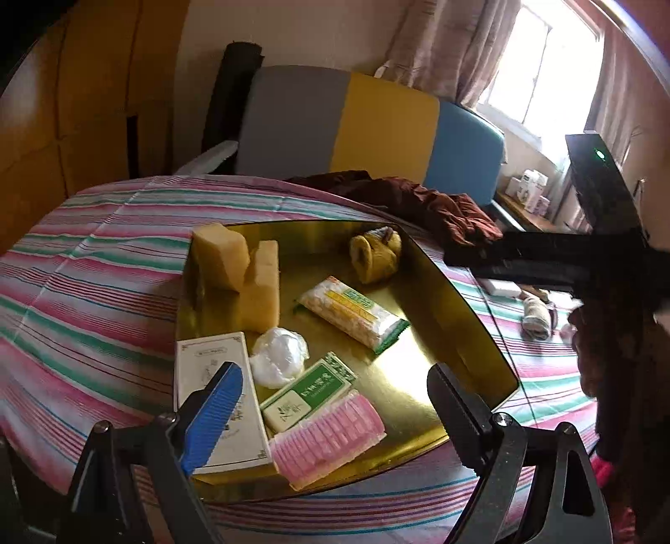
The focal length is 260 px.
**Depth estimate for the rolled yellow cloth at (375, 256), please. In inches, please.**
12.0 inches

**The rolled yellow cloth at (375, 256) width? In inches, please.**
2.7 inches

**Range to the white box at (197, 364)? In inches, please.**
5.8 inches

**Give me the depth of the green-and-white box at (309, 391). In inches, please.**
6.6 inches

**Depth reading at the gold tray at (423, 293)? In inches, please.**
12.3 inches

**I need to know which of the pink packet at (328, 439) and the white crumpled wad at (278, 355) is farther from the camera.**
The white crumpled wad

